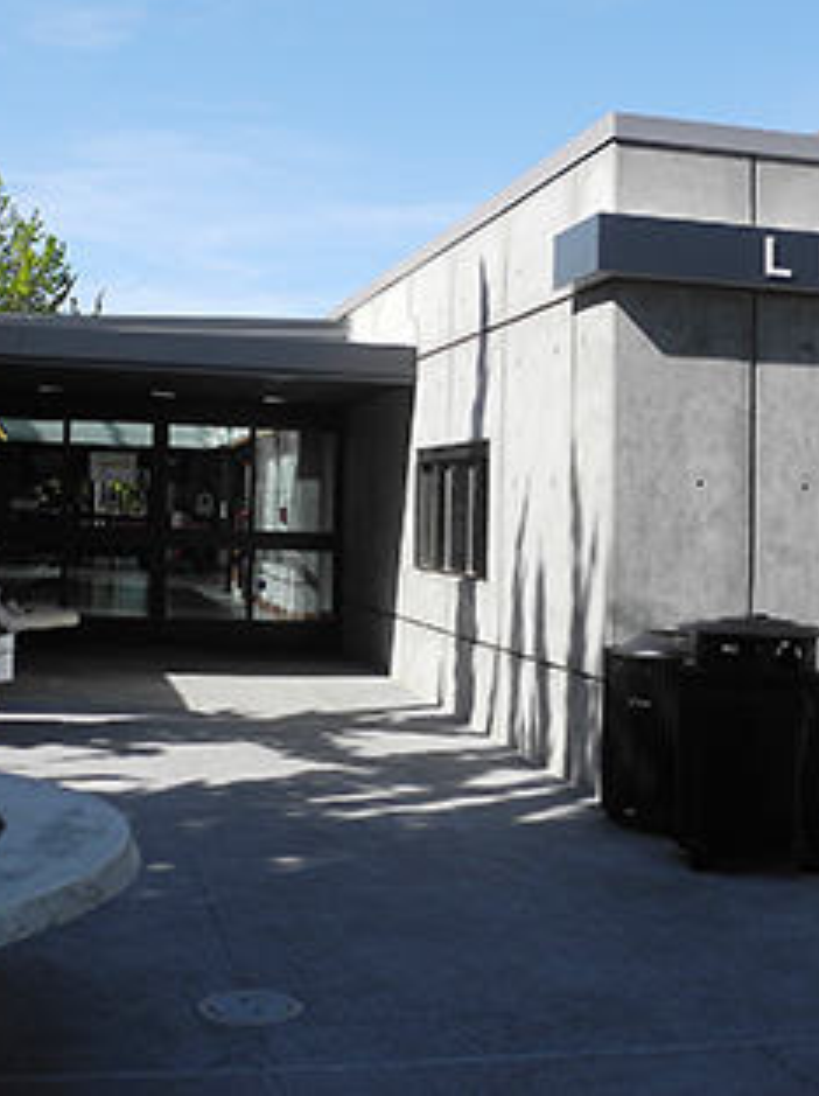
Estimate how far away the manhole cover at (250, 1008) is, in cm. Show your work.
Endpoints: (196, 1008), (305, 1008)
Actual span ≈ 39.7 cm
Apparent span = 305 - 196 = 109 px
Focal length ≈ 1520 px
Distance from the camera = focal length * actual span / apparent span = 1520 * 39.7 / 109 = 553.6 cm
